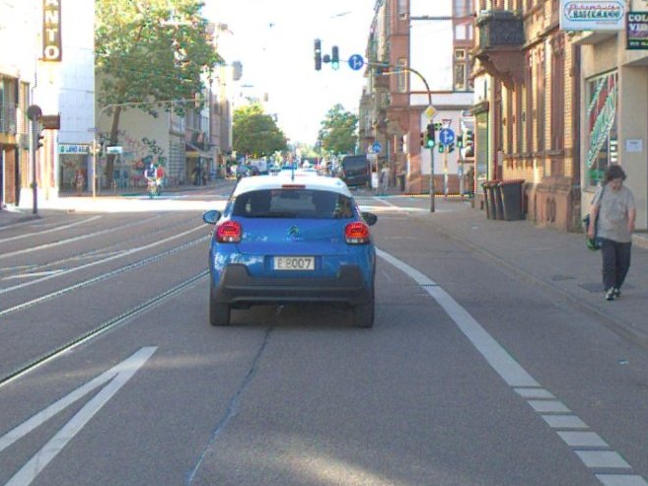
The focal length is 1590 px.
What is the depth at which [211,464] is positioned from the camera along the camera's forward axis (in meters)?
8.51

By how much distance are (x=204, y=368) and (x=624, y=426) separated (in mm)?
3721

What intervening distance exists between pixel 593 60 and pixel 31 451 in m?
26.4

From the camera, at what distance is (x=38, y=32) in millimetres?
67408

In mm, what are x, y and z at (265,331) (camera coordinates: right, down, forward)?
(-559, 810, 15330)

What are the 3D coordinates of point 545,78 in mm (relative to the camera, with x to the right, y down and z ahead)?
(5519, -3901, 39373)

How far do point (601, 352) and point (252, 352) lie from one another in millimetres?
3129

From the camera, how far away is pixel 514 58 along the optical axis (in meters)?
44.5

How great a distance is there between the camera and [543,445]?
367 inches

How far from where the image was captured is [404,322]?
16.4 meters

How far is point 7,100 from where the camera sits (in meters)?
63.8

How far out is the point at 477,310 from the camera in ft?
59.1

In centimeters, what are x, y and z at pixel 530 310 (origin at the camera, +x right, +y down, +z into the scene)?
(234, 73, 1806)

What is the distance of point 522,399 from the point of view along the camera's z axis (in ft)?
36.2

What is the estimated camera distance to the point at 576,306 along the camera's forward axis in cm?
1896

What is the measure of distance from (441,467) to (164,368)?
14.4 ft

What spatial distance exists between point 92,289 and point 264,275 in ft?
17.9

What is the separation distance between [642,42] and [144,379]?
15958mm
